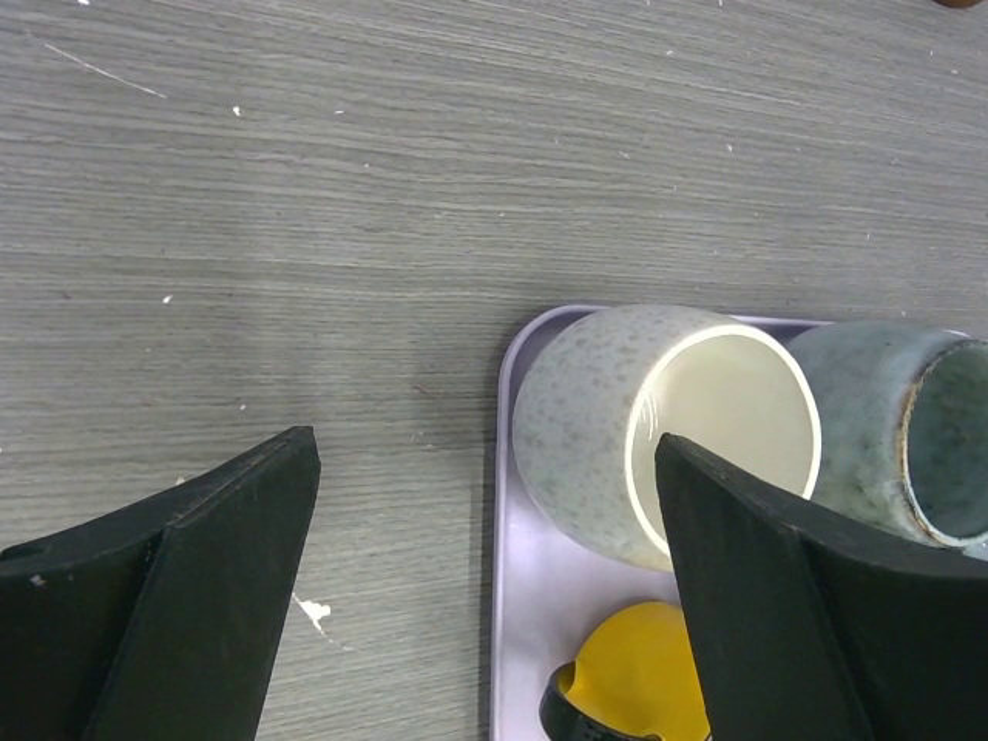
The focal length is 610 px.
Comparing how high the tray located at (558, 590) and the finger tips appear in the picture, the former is lower.
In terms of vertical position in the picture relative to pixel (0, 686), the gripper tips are further up.
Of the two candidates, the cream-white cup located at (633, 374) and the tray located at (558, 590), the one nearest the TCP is the cream-white cup.
